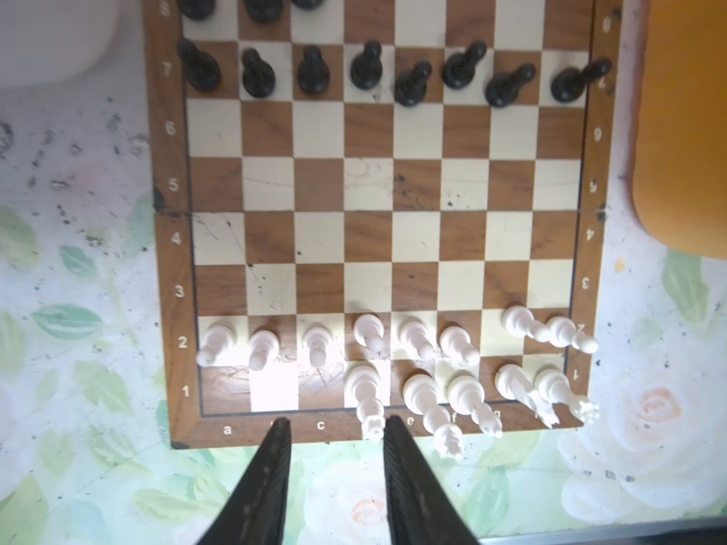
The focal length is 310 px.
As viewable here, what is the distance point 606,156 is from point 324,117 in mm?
152

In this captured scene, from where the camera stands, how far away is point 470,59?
14.1 centimetres

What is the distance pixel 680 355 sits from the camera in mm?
218

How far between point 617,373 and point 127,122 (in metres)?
0.324

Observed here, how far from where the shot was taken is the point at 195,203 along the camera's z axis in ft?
0.481

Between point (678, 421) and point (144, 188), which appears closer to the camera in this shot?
point (144, 188)

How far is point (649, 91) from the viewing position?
177 millimetres

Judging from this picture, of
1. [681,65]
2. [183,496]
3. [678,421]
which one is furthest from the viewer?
[678,421]

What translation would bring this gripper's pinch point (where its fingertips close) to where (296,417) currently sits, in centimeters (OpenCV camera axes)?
(-2.9, 2.7, 7.4)

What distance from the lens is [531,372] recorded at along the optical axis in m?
0.187

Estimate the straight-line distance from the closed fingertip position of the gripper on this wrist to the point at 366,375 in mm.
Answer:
71

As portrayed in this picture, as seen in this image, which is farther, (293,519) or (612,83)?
(293,519)

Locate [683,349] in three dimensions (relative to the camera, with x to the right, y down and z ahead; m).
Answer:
(0.206, 0.046, 0.218)

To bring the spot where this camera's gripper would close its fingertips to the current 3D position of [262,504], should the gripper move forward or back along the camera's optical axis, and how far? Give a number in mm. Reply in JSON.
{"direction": "back", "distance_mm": 32}

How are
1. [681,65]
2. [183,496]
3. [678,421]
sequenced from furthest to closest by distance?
[678,421] > [183,496] > [681,65]

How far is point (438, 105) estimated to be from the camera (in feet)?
0.518

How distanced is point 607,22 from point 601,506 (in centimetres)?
27.7

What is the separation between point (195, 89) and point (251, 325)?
0.370 ft

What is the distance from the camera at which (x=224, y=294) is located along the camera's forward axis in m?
0.155

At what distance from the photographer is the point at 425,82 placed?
5.79 inches

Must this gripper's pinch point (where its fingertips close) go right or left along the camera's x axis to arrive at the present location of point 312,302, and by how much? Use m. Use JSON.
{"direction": "left", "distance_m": 0.019}

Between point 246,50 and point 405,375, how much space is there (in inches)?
6.71

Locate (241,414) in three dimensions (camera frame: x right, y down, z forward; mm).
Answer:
(-68, 72, 165)

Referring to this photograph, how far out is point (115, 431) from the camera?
0.565 ft

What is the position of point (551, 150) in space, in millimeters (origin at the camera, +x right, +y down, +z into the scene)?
(99, -61, 170)

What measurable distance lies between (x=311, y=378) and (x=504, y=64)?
0.603 ft
